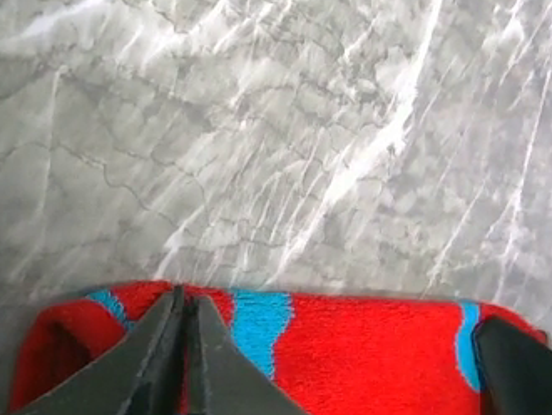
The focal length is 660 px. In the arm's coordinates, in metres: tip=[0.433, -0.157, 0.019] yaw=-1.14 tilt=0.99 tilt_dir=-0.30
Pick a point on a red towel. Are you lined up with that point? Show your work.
Red towel: at (368, 363)
Where the gripper would land if lowered vertically: (182, 307)
Error right in the picture ≈ 0.083 m
Error up in the picture ≈ -0.039 m
Picture right, in the arm's axes = (cos(yaw), sin(yaw)) = (cos(-1.14), sin(-1.14)) = (0.418, -0.909)
Picture up, in the arm's axes = (-sin(yaw), cos(yaw)) = (0.909, 0.418)
Move = error right × picture right + error up × picture up = 0.083 × (0.418, -0.909) + (-0.039) × (0.909, 0.418) = (-0.001, -0.092) m
Target = tip + move = (0.433, -0.157) + (-0.001, -0.092) = (0.432, -0.249) m
Distance to move = √((-0.001)² + (-0.092)²) = 0.092 m
Lined up (within 0.02 m)? 0.092 ≥ 0.02, so no
